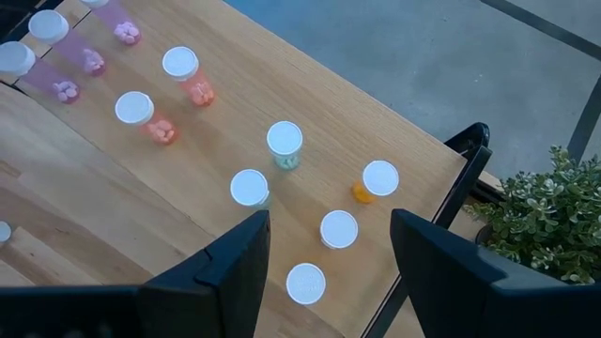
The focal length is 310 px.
is the white cap at 134,106 farther than 39 centimeters from the gripper fingertips, measured straight-line? Yes or no?
No
Which sideways direction is away from the orange bottle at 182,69 for the gripper, left or right?
Right
Looking at this image, if the gripper moves 20 centimeters forward, will the fingertips travel beyond the orange bottle? Yes or no?
Yes
